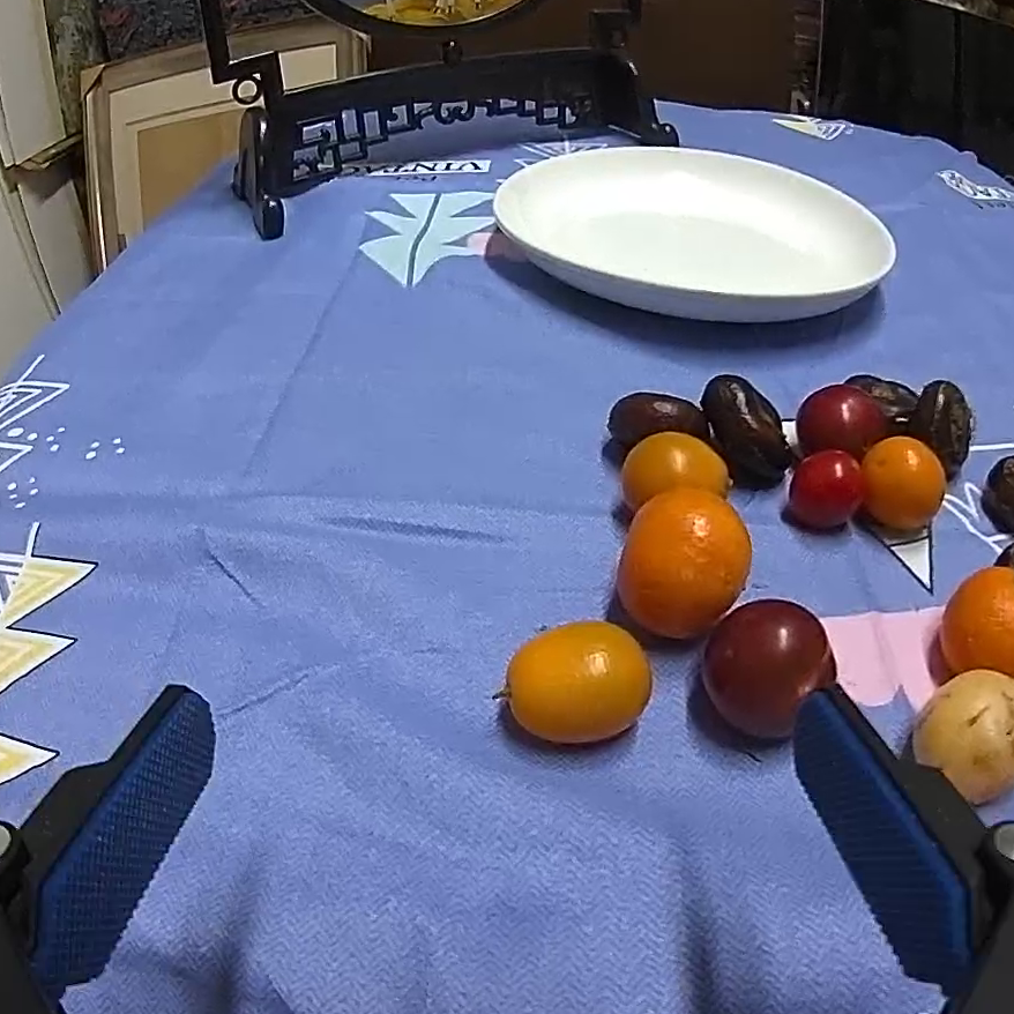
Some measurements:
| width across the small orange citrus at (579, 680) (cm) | 4.3 |
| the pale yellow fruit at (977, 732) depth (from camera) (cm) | 16.0 |
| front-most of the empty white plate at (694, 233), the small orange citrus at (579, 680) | small orange citrus |
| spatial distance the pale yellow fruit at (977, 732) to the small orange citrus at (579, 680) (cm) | 11.8 |
